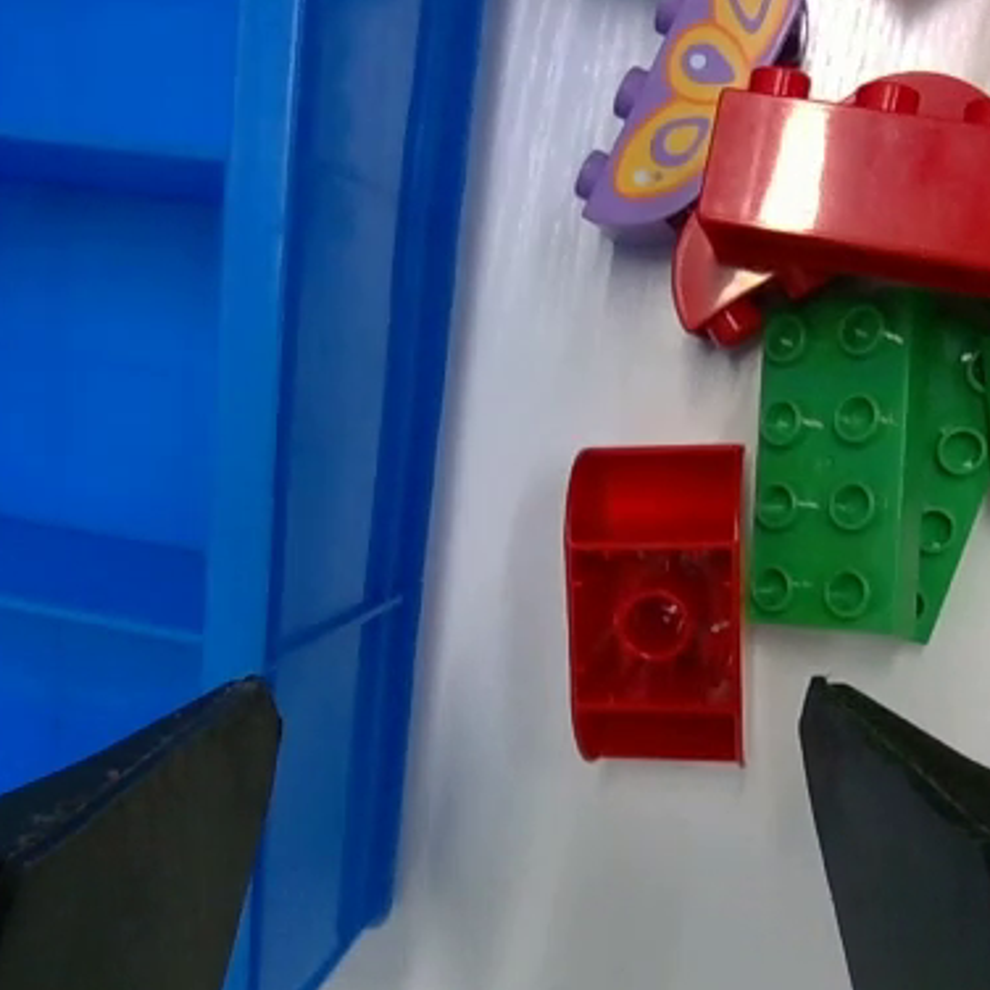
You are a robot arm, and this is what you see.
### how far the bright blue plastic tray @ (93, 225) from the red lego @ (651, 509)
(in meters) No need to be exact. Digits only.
0.15

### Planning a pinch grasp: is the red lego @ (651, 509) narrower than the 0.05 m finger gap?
yes

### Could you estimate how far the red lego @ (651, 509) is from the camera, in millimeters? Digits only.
203

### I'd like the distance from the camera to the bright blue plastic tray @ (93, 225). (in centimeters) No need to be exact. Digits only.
24

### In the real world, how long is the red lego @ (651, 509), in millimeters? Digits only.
61

